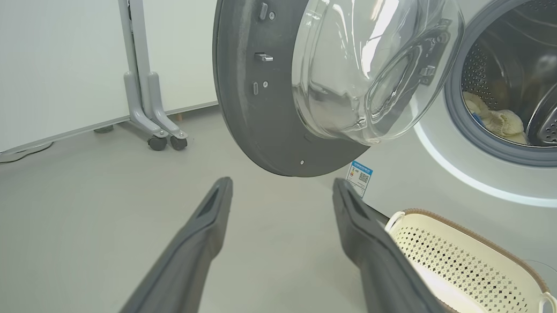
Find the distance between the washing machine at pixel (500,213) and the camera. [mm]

~533 mm

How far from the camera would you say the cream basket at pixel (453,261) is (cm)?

~58.8 cm

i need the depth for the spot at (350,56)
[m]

~0.312 m

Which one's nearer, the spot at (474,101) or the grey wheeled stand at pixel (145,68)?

The spot at (474,101)

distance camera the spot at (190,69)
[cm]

~93.6 cm

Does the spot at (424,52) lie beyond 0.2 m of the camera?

Yes

